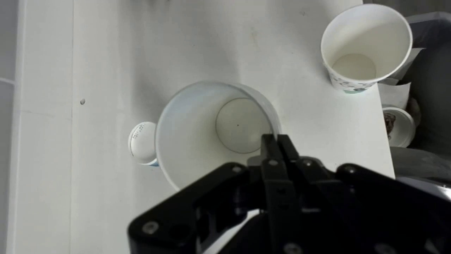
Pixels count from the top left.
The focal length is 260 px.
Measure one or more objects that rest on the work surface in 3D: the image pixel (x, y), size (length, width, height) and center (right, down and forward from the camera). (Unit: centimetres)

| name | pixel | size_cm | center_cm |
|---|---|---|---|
| white paper cup | [364, 44] | [8.6, 8.4, 11.1] | [17.0, -8.4, 33.0] |

